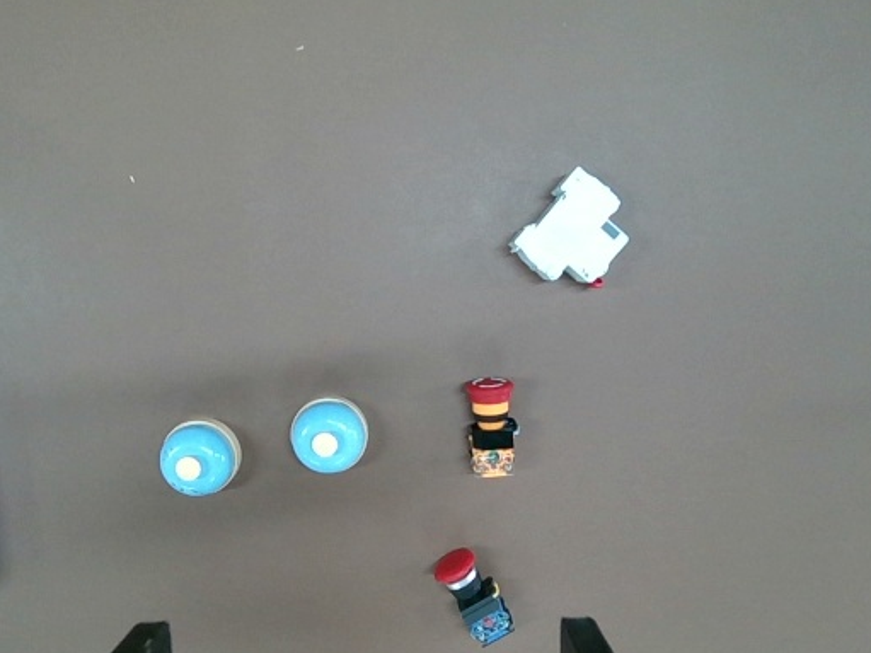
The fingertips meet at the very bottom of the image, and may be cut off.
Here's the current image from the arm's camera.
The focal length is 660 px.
Work out how far left or right the light blue dome-shaped bell at pixel [198, 456] is from the claw.
Roughly 151 mm left for the light blue dome-shaped bell at pixel [198, 456].
Ignoring left-right and up-down, how far ahead of the fingers along the gripper's axis is the light blue dome-shaped bell at pixel [198, 456]?
Still 352 mm.
